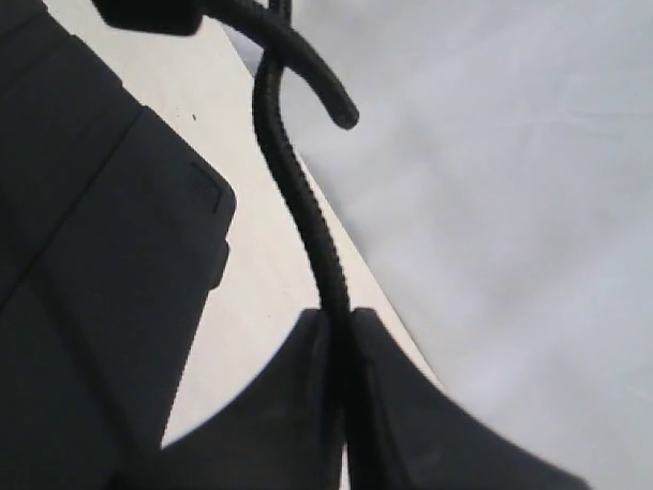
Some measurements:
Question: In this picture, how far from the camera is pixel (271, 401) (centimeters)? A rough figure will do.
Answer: 8 cm.

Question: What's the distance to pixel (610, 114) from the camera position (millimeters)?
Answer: 435 mm.

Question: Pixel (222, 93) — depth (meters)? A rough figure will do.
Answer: 0.45 m.

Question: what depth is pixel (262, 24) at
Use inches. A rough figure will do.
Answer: 4 in.

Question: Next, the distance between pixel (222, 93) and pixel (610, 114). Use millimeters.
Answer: 324 mm.

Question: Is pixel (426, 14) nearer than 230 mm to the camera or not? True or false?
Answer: False.

